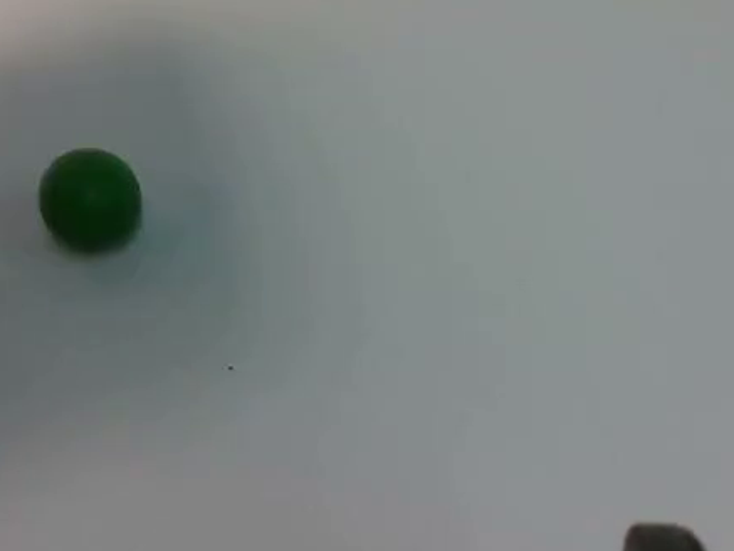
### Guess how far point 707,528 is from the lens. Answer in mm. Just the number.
393

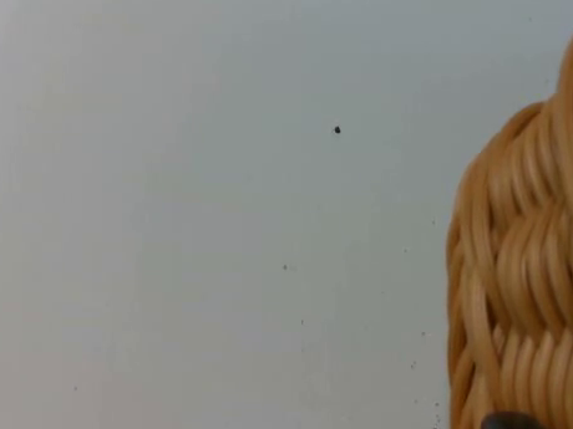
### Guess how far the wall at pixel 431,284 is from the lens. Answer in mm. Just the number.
258

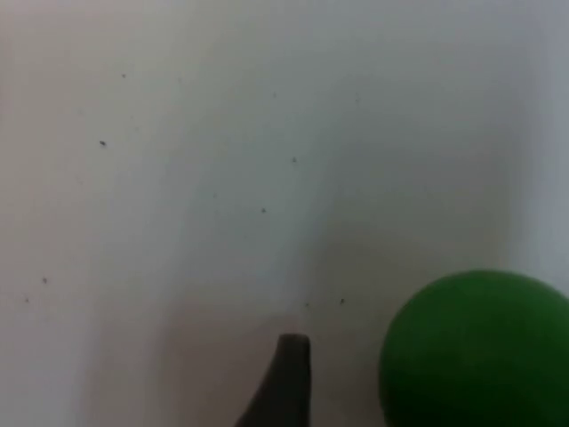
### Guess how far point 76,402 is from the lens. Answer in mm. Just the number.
135

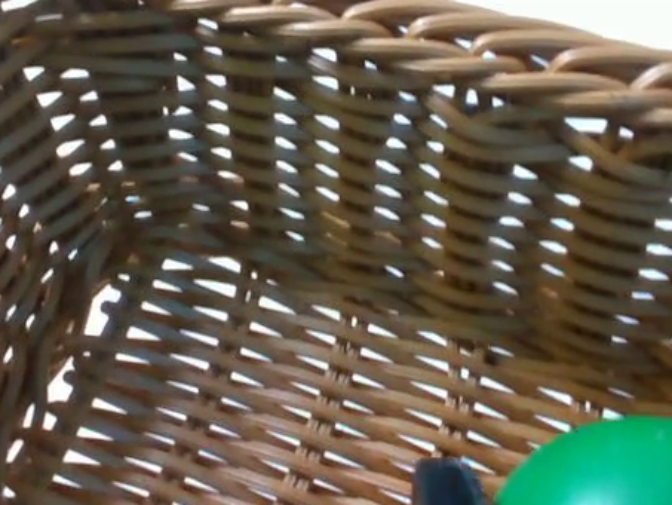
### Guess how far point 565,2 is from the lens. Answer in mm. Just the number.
353

